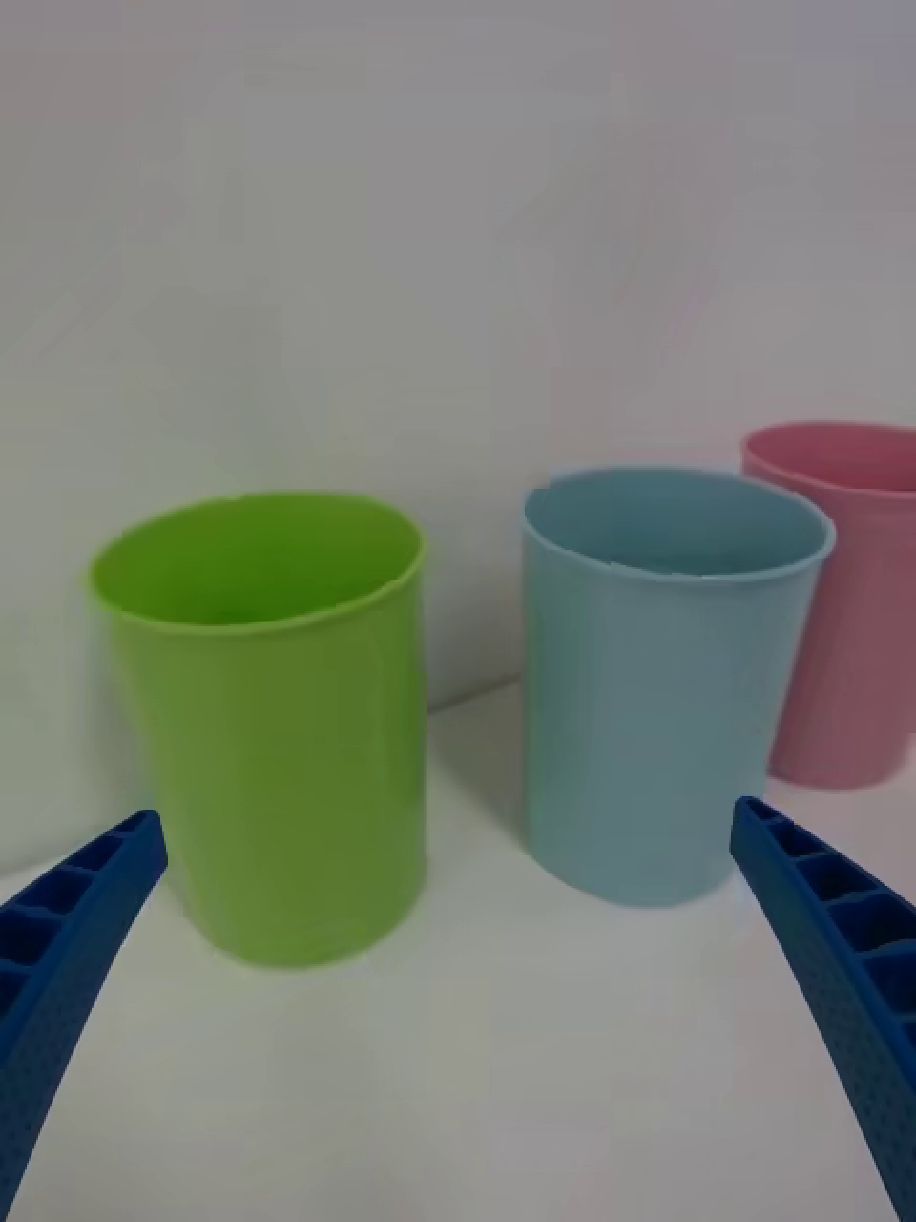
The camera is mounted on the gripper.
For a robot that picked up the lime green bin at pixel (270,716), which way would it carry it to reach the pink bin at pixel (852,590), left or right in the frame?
Right.
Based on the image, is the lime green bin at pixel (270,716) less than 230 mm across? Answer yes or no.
Yes.
